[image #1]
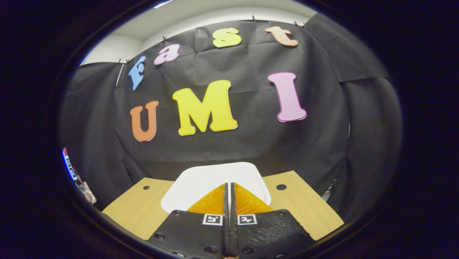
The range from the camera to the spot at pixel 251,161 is 61.6 centimetres.
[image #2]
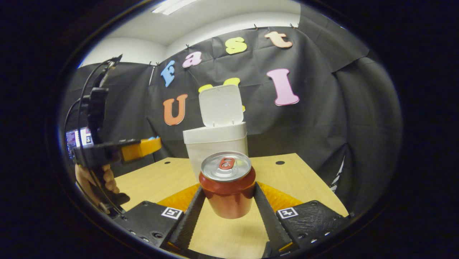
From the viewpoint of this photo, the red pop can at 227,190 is 9.9 centimetres away.
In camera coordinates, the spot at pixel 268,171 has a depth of 54.2 centimetres.
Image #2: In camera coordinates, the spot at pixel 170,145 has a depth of 102.0 centimetres.
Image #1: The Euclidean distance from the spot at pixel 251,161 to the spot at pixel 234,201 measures 53.6 centimetres.
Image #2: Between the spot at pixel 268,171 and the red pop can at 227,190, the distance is 51.1 centimetres.
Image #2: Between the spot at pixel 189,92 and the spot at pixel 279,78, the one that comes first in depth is the spot at pixel 279,78.
